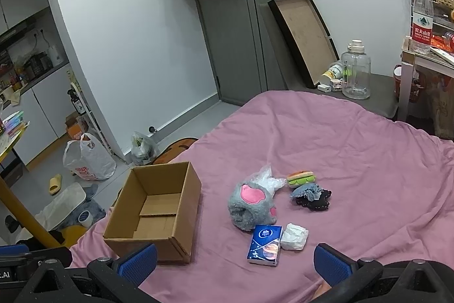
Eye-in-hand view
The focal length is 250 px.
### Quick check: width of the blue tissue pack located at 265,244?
0.052 m

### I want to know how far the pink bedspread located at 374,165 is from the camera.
0.496 m

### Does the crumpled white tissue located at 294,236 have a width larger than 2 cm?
yes

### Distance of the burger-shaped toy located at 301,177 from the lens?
0.480 m

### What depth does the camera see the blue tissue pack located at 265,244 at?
0.406 m

